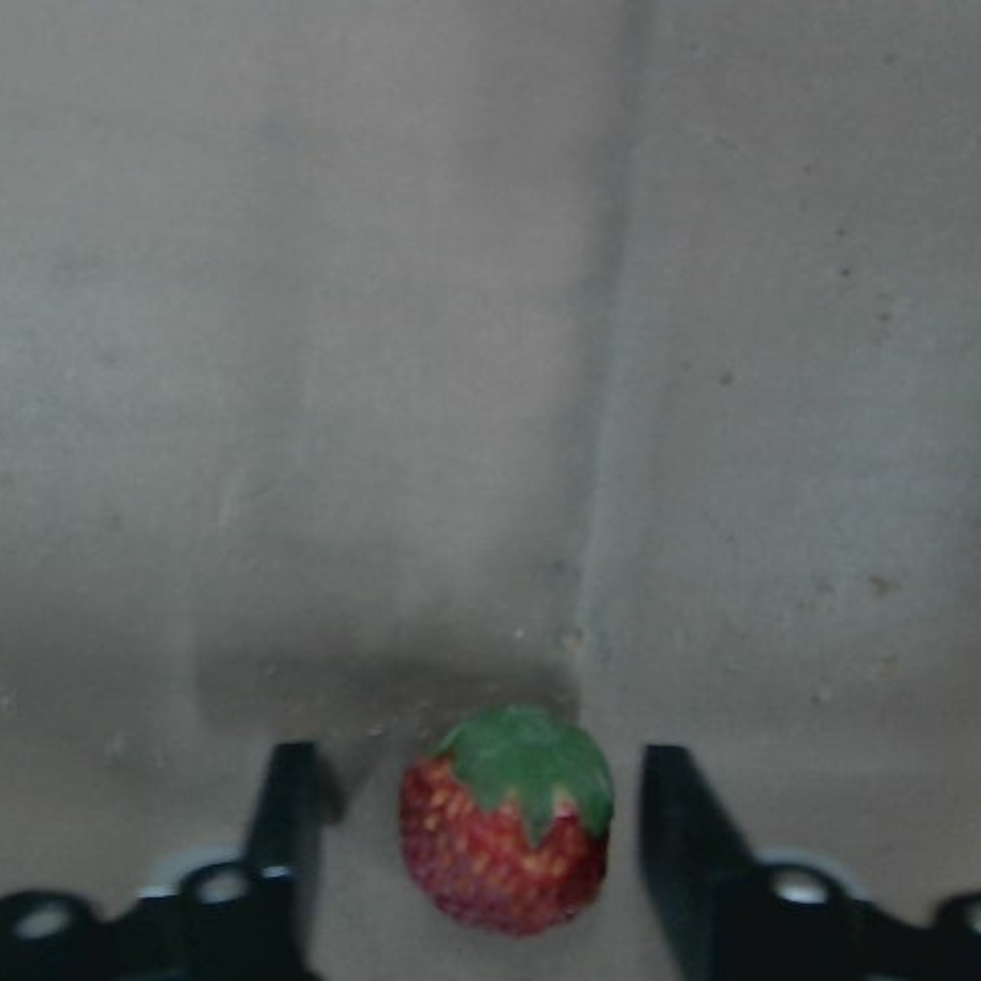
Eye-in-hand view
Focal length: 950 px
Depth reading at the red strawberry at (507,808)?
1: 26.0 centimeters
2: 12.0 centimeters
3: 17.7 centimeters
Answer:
2
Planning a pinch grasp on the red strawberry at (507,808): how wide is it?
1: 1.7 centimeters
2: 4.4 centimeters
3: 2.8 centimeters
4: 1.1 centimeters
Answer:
3
